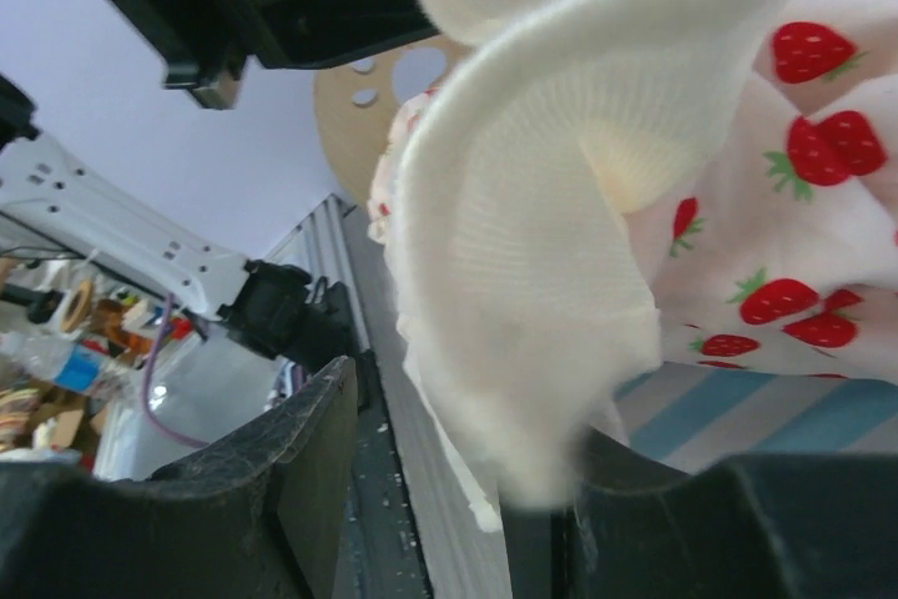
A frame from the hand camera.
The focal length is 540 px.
The off-center distance of the blue-white striped mattress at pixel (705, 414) from the gripper centerline is 12.9 cm right.
The fingertips would draw level with the blue-white striped mattress after a forward move of 3.8 cm.
